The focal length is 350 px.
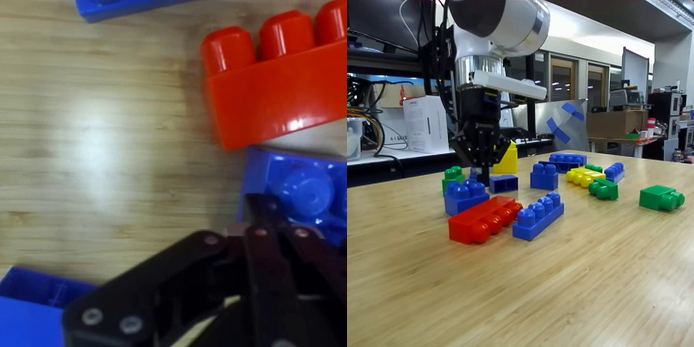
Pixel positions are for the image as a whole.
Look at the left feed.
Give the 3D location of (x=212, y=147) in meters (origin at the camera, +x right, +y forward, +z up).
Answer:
(0.023, 0.207, 0.015)

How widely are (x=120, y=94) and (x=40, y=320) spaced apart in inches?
4.98

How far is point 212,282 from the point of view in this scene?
12.1cm

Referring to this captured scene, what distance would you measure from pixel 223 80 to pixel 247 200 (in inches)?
2.29

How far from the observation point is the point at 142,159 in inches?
8.13

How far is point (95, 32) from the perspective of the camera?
0.632 feet

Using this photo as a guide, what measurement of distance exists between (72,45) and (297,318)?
0.572 feet

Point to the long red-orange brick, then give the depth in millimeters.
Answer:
(333,79), 170 millimeters

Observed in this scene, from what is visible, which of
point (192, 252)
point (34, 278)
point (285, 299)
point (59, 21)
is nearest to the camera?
point (285, 299)

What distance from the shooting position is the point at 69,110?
200mm

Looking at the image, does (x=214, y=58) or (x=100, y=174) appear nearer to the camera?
(x=214, y=58)

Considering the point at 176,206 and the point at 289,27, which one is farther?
the point at 176,206

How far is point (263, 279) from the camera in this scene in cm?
9.2

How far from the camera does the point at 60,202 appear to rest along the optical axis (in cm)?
21.0

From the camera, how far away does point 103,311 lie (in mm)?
88

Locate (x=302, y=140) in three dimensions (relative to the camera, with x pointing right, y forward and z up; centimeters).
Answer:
(7.8, 21.0, 2.0)

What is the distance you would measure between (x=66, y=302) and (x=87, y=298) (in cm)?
11.8

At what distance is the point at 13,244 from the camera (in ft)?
0.702
